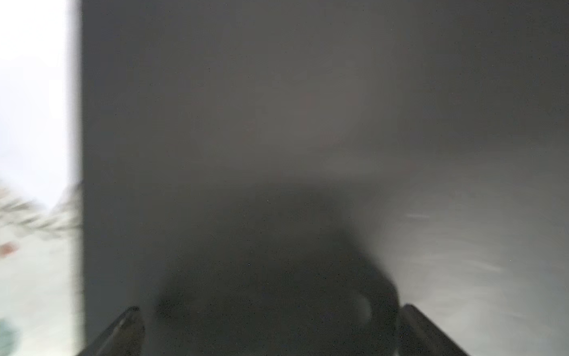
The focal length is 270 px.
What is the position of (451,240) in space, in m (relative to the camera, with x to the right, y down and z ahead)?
(0.058, 0.020, 0.099)

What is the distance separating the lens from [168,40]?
101 millimetres

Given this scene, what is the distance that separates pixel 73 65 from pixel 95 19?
0.063 feet

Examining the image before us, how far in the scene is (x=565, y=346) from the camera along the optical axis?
0.10 meters

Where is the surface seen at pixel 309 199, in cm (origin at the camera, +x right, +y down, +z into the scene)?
(0.9, 0.7, 10.0)

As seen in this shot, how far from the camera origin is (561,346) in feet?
0.32

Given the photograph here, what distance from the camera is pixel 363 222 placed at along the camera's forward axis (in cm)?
10.0

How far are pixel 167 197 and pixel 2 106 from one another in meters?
0.08

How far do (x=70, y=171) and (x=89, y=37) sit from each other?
5.1 cm

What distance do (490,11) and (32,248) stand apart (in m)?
0.19

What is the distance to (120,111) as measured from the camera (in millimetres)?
102

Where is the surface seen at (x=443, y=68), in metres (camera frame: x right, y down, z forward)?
(0.056, -0.037, 0.099)

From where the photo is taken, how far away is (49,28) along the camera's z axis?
0.338 feet

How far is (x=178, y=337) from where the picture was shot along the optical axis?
101mm

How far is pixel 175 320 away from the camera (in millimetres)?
101

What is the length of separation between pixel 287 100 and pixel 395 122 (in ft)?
0.13

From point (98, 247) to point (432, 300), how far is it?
124 millimetres

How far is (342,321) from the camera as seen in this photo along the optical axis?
100 millimetres
